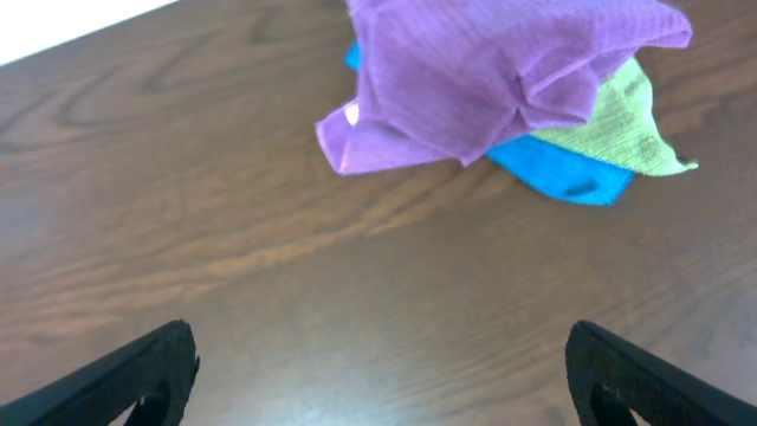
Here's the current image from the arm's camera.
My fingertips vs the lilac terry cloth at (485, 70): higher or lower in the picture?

lower

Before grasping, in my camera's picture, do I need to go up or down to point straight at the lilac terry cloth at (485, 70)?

up

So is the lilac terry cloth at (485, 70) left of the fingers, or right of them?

right

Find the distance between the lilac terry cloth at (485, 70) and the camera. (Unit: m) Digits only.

0.33

